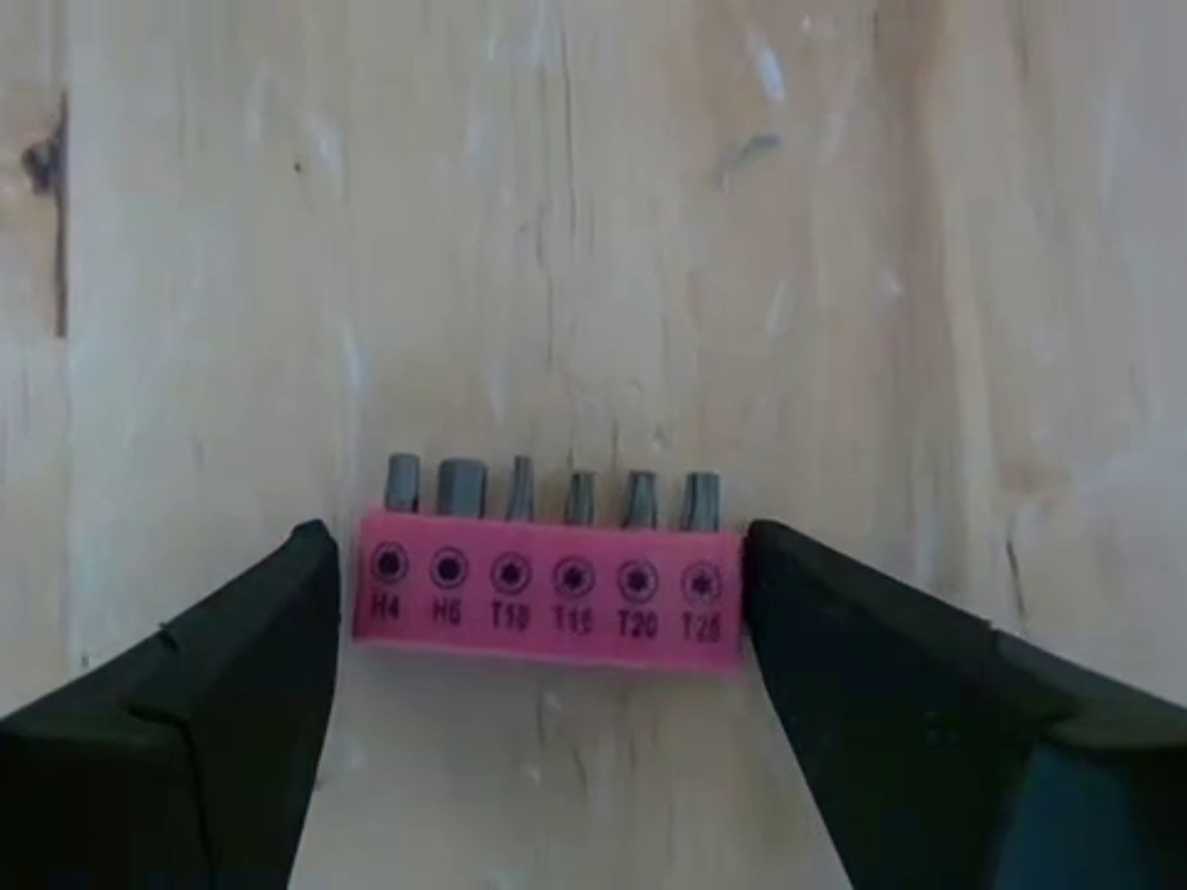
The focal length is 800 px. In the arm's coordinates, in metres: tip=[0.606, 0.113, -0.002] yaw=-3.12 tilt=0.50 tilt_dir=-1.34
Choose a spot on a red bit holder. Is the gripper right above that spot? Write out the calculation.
Red bit holder: at (542, 582)
Where the gripper would land: (558, 583)
Offset right in the picture ≈ -0.002 m
Offset up in the picture ≈ 0.000 m
Picture right, in the arm's axes = (cos(yaw), sin(yaw)) = (cos(-3.12), sin(-3.12)) = (-1.000, -0.022)
Picture up, in the arm's axes = (-sin(yaw), cos(yaw)) = (0.022, -1.000)
Move = offset right × picture right + offset up × picture up = -0.002 × (-1.000, -0.022) + 0.000 × (0.022, -1.000) = (0.002, 0.000) m
Goal = tip + move = (0.606, 0.113) + (0.002, 0.000) = (0.608, 0.113) m
Distance to move = √(0.002² + 0.000²) = 0.002 m
Lined up (within 0.02 m)? 0.002 < 0.02, so yes
